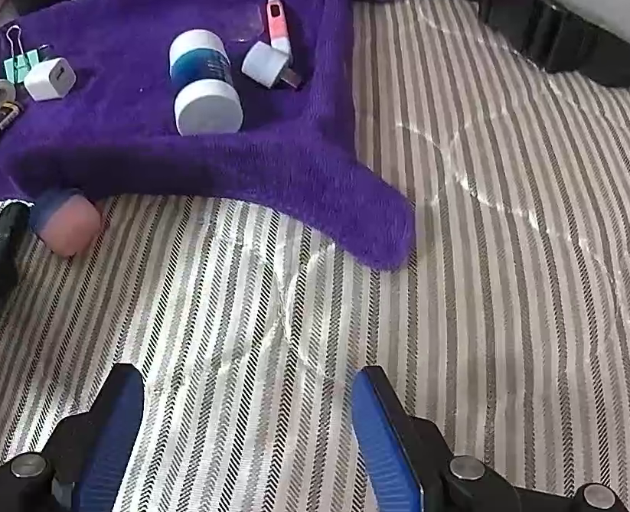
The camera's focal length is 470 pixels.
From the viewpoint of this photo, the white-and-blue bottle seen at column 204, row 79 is 22.9 centimeters away.
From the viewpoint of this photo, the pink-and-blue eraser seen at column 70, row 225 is 22.1 centimeters away.
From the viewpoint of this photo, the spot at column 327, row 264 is 20.6 centimeters away.
